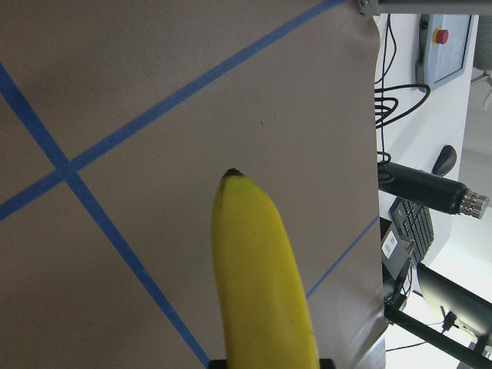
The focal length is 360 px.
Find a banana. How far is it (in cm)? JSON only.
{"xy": [269, 334], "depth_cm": 13.6}
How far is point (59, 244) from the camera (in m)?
0.275
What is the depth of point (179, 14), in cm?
28.0
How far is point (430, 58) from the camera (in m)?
0.775
